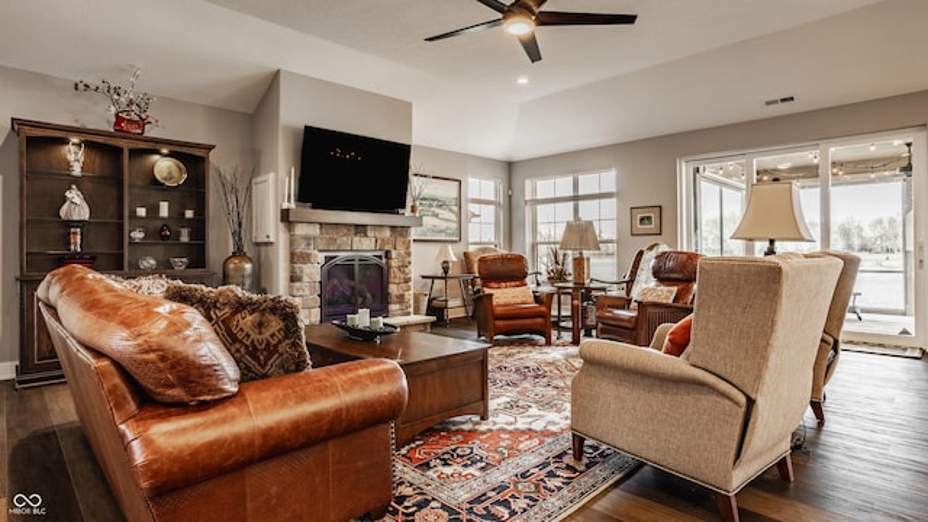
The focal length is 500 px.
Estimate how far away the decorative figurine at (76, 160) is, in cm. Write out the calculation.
Edge pixels: (75, 140), (75, 176)
True span ≈ 32.4 cm
Span in pixels = 176 - 140 = 36 px
Distance from the camera = focal length × true span / span in pixels = 500 × 32.4 / 36 = 450.0 cm
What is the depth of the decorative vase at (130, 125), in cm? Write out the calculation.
Edge pixels: (113, 120), (147, 125)
True span ≈ 31.6 cm
Span in pixels = √((147 - 113)² + (125 - 120)²) = 34 px
Distance from the camera = focal length × true span / span in pixels = 500 × 31.6 / 34 = 464.7 cm
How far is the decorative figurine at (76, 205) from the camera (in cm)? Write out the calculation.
Edge pixels: (74, 184), (74, 221)
True span ≈ 32.6 cm
Span in pixels = 221 - 184 = 37 px
Distance from the camera = focal length × true span / span in pixels = 500 × 32.6 / 37 = 440.5 cm
